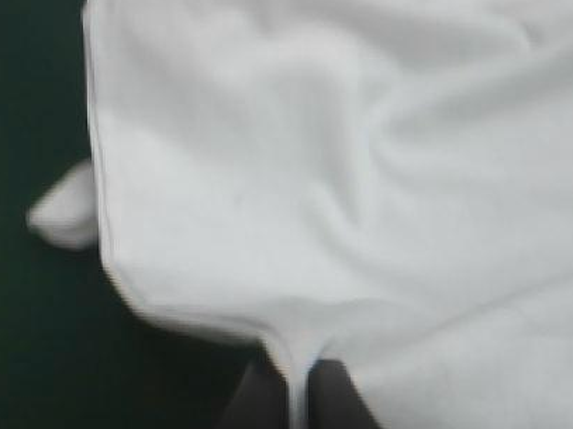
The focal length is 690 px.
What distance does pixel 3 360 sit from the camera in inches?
9.87

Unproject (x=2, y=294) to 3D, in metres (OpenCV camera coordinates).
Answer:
(-0.105, 0.030, 0.260)

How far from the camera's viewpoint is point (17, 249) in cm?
26.7

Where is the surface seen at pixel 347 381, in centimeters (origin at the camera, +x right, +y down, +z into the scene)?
(0.9, 2.6, 10.6)

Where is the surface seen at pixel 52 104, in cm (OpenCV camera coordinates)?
(-9.6, -4.5, 29.0)

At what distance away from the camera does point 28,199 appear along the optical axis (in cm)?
27.4

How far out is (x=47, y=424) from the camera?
9.51 inches

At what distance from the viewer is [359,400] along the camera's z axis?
3.95 inches

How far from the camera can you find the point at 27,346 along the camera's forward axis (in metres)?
0.252

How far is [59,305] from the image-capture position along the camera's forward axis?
0.257m

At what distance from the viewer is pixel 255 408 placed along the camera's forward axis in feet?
0.316

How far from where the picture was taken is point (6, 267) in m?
0.264
